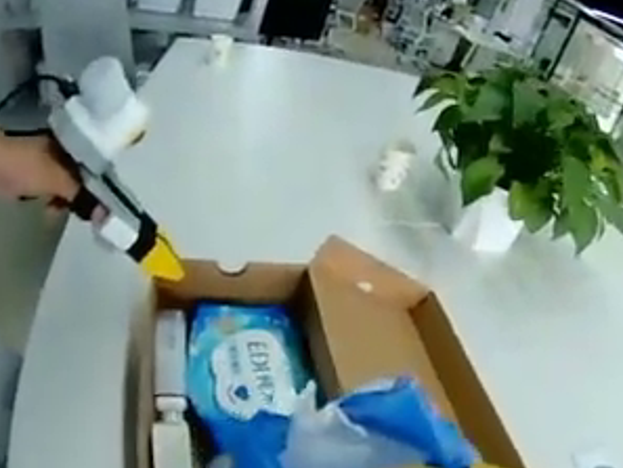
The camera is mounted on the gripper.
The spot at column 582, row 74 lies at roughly 5.210 m from the camera.
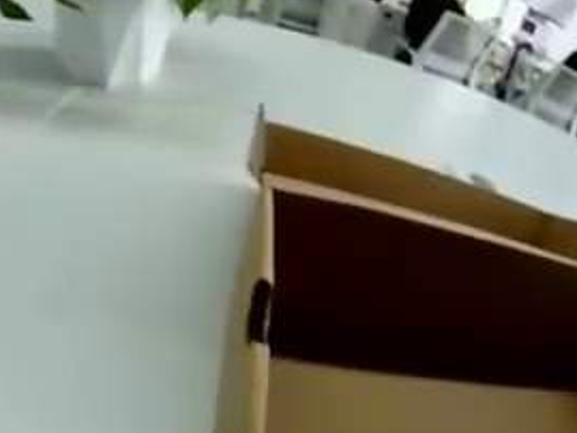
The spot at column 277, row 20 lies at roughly 2.923 m from the camera.
